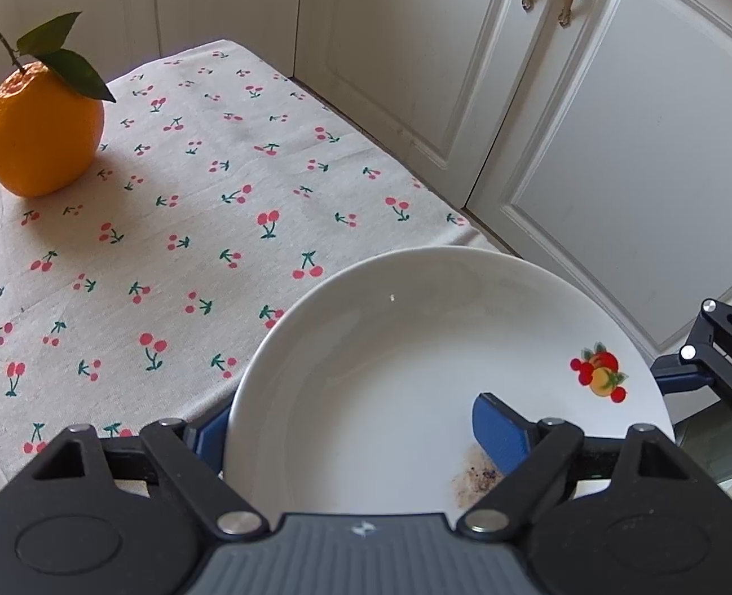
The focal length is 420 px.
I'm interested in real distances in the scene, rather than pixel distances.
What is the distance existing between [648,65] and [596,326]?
0.52 meters

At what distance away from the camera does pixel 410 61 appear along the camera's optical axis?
0.76 meters

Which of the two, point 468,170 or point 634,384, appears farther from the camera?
point 468,170

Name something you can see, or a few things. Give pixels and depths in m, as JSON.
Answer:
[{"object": "white plate", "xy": [396, 372], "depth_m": 0.159}, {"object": "cherry tablecloth", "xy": [171, 259], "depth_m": 0.193}]

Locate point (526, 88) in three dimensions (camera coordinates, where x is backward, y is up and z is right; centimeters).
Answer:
(-61.0, 35.2, 27.1)

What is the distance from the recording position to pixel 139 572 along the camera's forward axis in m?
0.04

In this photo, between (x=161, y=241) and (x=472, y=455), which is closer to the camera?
(x=472, y=455)

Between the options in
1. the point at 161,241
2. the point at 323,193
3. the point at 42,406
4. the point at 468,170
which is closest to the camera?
the point at 42,406

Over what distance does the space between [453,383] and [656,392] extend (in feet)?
0.31

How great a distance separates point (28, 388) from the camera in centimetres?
14.2

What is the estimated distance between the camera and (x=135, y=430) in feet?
0.48

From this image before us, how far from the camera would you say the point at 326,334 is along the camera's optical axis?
0.15 meters

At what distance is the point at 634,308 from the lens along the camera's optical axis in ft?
2.18

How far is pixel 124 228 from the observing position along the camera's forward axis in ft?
0.65

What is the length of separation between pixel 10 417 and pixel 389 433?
0.557 ft

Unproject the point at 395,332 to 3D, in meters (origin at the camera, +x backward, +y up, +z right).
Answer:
(-0.165, -0.014, 0.011)

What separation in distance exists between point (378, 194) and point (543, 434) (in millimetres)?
172

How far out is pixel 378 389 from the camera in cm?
15.5
